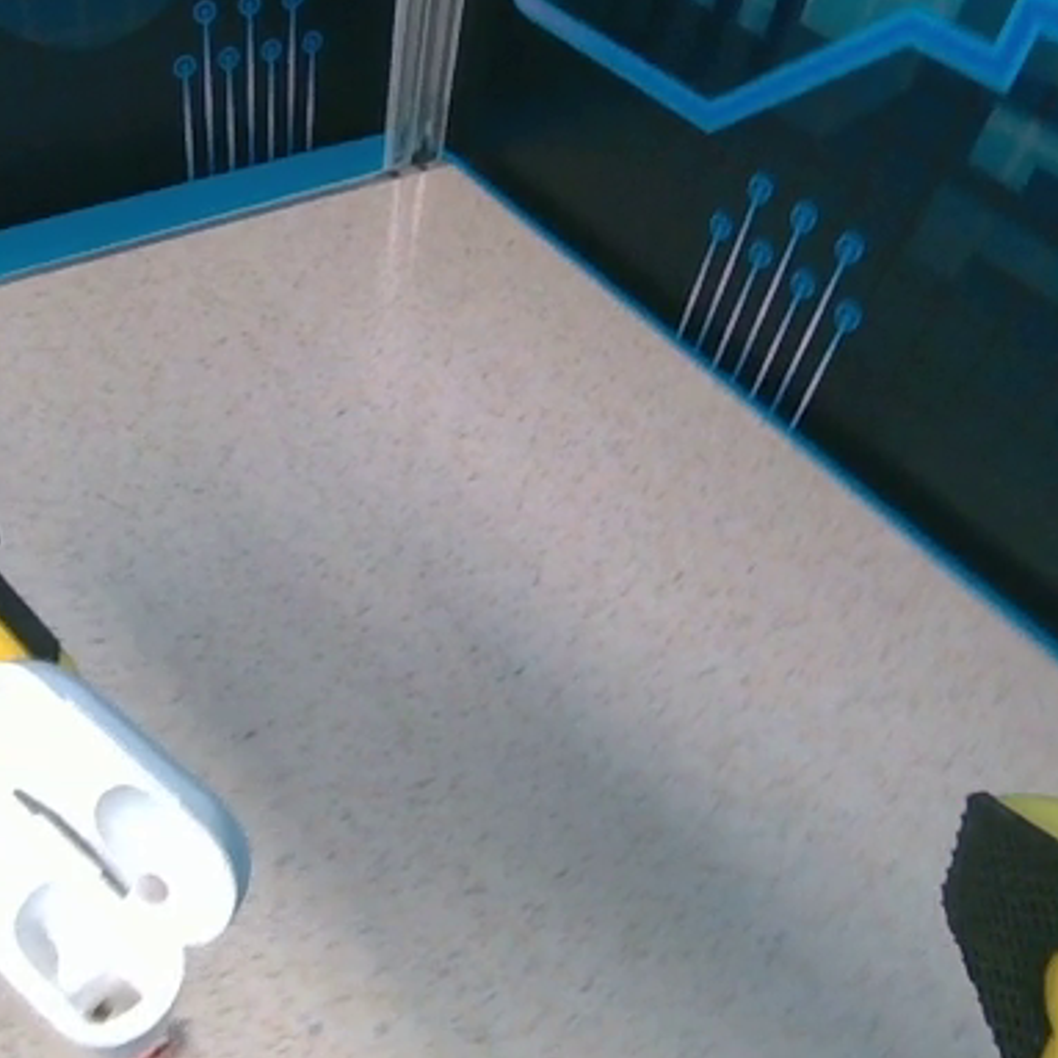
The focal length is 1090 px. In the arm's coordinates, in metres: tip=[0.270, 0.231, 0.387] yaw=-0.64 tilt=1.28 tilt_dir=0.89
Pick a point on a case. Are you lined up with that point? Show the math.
Case: at (73, 841)
Spot straight below the gripper: below the image
Error right in the image ≈ -0.047 m
Error up in the image ≈ 0.042 m
Image right, in the arm's axes = (cos(yaw), sin(yaw)) = (cos(-0.64), sin(-0.64)) = (0.802, -0.597)
Image up, in the arm's axes = (-sin(yaw), cos(yaw)) = (0.597, 0.802)
Move = error right × image right + error up × image up = -0.047 × (0.802, -0.597) + 0.042 × (0.597, 0.802) = (-0.013, 0.062) m
Target = tip + move = (0.270, 0.231) + (-0.013, 0.062) = (0.257, 0.293) m
Length of the move = √((-0.013)² + 0.062²) = 0.063 m
Lined up (within 0.02 m)? 0.063 ≥ 0.02, so no
